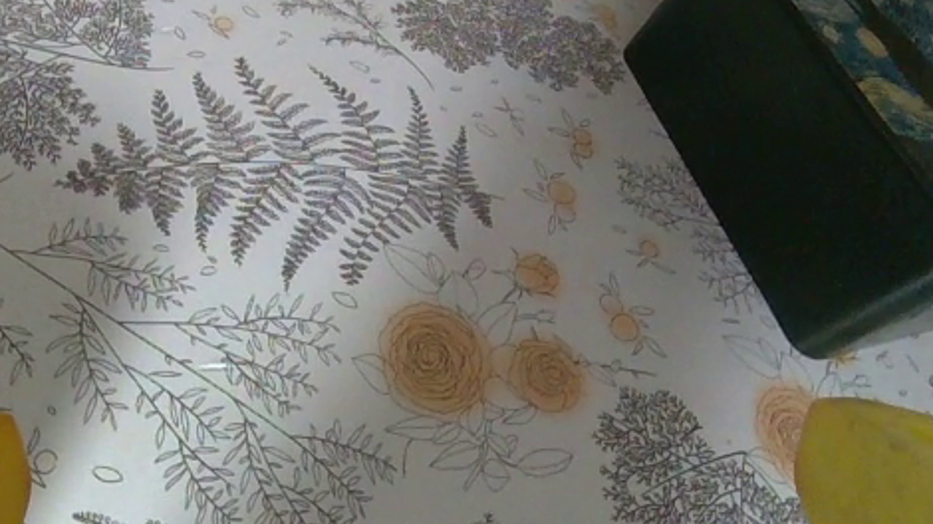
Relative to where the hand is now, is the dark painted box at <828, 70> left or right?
right

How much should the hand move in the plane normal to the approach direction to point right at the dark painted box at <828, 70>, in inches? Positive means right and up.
(6, -1)

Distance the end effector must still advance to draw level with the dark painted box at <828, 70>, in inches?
8

